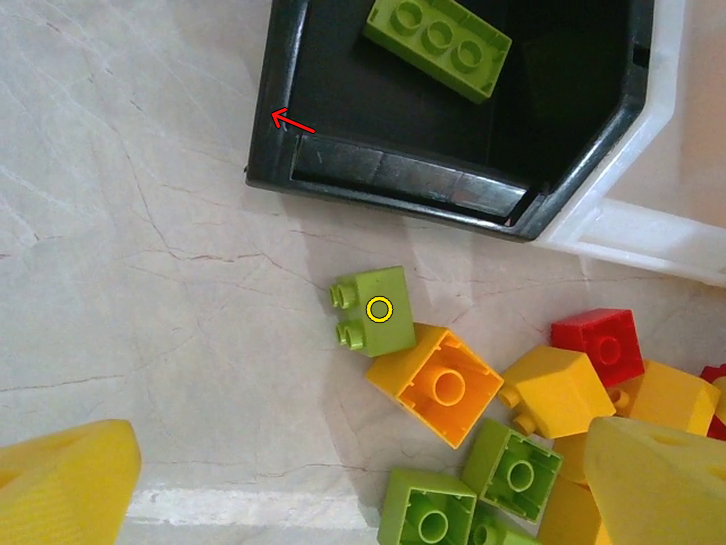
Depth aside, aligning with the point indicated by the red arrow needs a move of 0.03 metres to the left and 0.06 metres up.
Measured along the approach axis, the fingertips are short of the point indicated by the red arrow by 0.08 metres.
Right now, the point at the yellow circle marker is 0.08 metres from the gripper tips.
